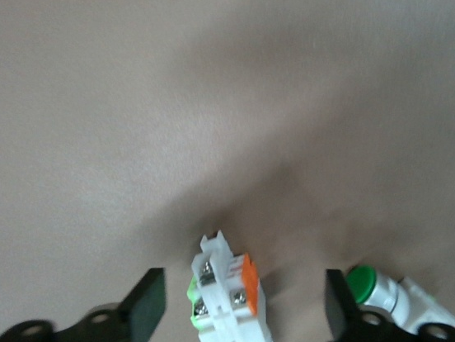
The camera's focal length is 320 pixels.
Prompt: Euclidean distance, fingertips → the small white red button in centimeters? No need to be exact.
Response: 2

